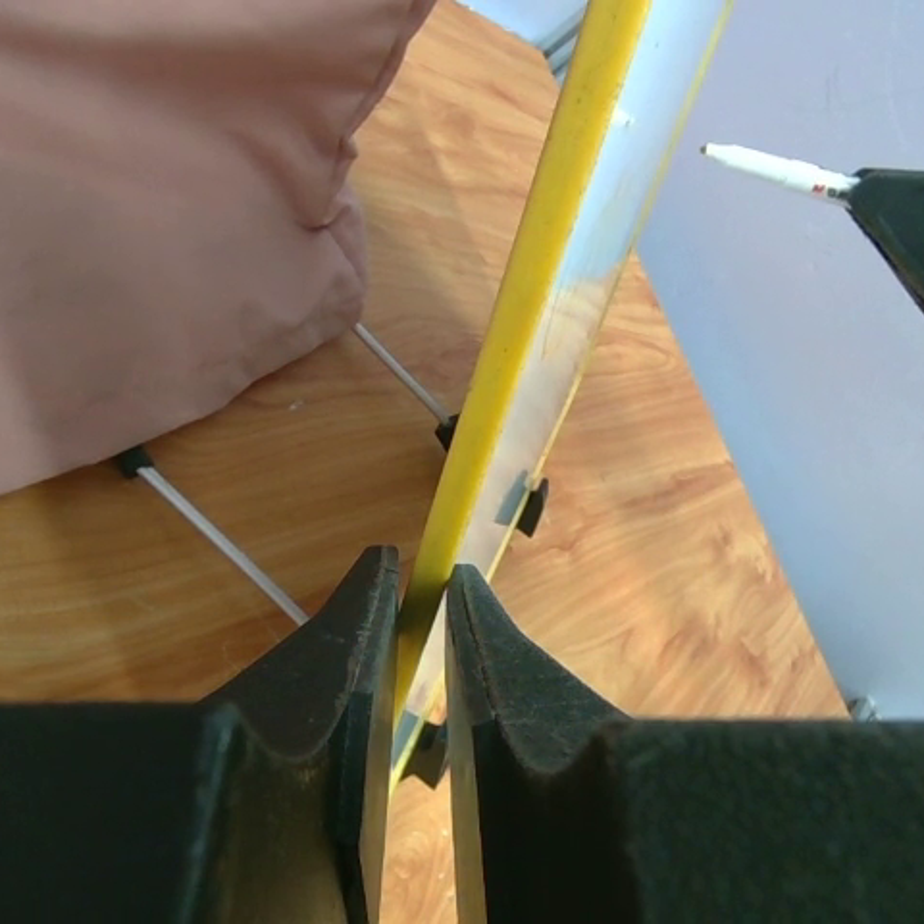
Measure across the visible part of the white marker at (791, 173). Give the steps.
Real size ~ 5.0 cm
Endpoints: (704, 145), (847, 191)
Apparent size = sqrt((847 - 704)**2 + (191 - 145)**2) = 150 px
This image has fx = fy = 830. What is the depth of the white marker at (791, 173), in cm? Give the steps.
Depth = focal length * real size / apparent size = 830 * 5.0 / 150 = 27.7 cm
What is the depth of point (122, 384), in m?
0.275
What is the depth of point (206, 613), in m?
0.283
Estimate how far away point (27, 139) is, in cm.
24.7
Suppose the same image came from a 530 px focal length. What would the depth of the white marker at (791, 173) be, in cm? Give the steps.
Depth = focal length * real size / apparent size = 530 * 5.0 / 150 = 17.7 cm
